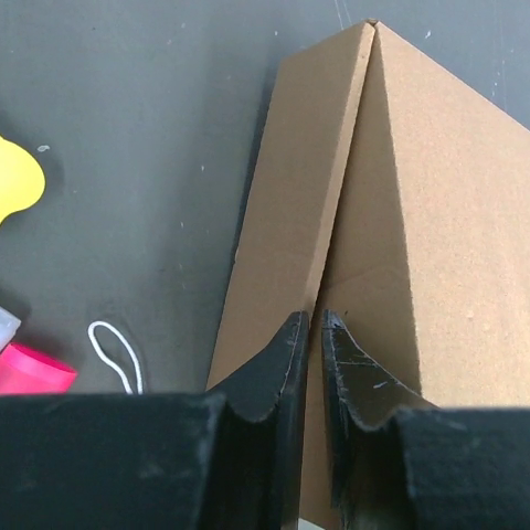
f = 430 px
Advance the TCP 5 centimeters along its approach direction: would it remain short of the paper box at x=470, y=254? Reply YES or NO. NO.
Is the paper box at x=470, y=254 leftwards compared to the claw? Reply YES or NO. NO.
